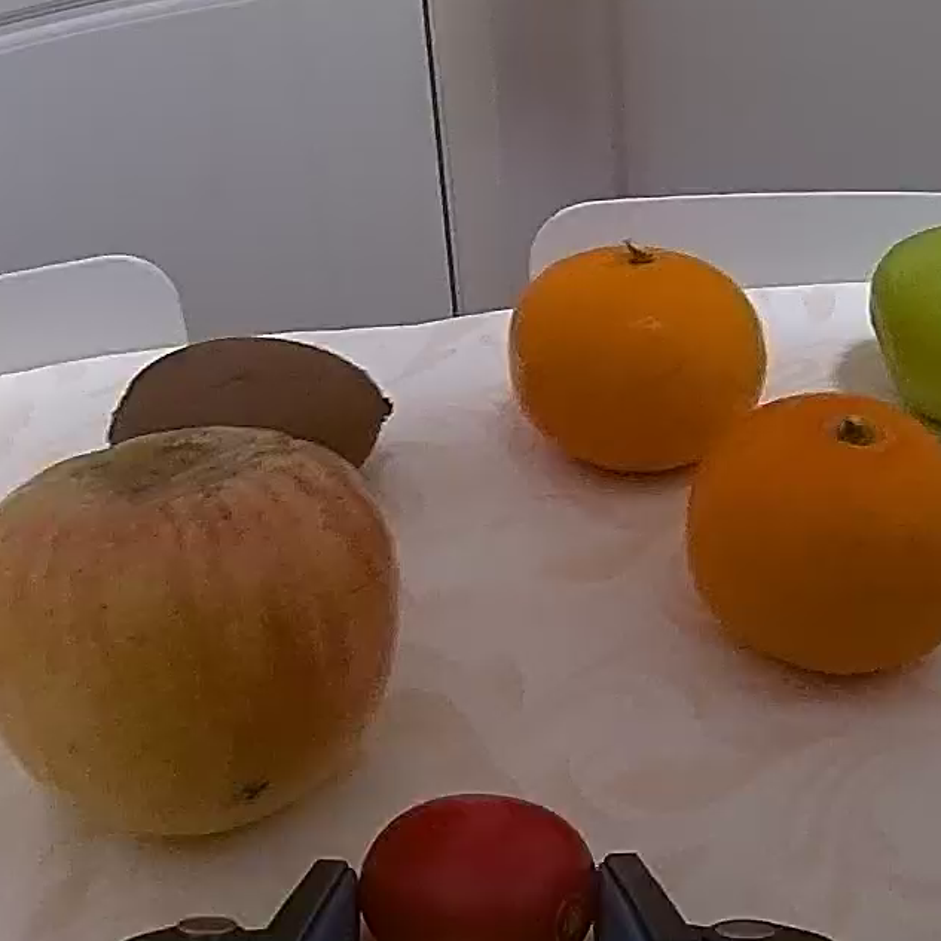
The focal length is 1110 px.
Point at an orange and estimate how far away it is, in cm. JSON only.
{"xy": [830, 513], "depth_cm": 18.3}
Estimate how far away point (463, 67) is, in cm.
103.0
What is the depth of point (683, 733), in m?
0.20
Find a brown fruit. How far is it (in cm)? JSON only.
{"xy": [309, 393], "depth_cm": 24.6}
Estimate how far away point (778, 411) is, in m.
0.20
